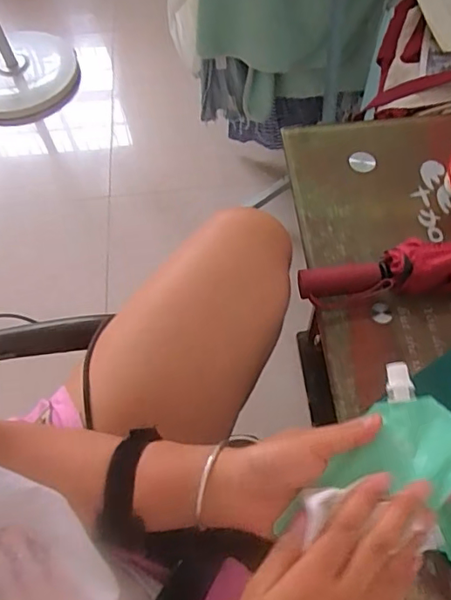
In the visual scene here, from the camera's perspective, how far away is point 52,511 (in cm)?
34.1

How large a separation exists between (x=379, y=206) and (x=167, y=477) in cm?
43.8

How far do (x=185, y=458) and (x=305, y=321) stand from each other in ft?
2.95

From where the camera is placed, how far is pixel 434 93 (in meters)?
0.79

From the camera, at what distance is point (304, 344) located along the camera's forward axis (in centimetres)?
125.5

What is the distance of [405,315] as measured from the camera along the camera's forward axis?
0.60 metres

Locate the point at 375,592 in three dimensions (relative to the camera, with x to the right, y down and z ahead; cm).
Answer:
(9.5, 18.4, 34.4)

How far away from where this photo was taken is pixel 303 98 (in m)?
1.29

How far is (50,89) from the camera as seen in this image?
171.0cm

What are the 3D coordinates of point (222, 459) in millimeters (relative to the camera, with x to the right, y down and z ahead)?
(-2, 113, 390)

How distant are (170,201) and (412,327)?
1.01 metres

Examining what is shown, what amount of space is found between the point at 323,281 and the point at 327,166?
0.20 m

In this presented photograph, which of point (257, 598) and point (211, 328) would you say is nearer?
point (257, 598)

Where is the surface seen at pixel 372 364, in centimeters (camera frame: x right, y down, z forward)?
(15.6, 6.8, 55.9)

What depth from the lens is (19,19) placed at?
2.19 meters

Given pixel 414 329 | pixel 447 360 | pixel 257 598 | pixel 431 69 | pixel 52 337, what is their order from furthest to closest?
pixel 431 69 > pixel 52 337 > pixel 414 329 > pixel 447 360 > pixel 257 598

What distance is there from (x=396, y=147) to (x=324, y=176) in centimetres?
11.2

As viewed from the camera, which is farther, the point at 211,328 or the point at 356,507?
the point at 211,328

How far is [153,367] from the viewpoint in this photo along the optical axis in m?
0.54

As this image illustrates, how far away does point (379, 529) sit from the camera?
13.97 inches

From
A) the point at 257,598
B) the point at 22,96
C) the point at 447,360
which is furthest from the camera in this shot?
the point at 22,96

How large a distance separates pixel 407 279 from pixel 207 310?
0.726ft

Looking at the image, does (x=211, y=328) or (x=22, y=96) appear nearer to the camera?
(x=211, y=328)
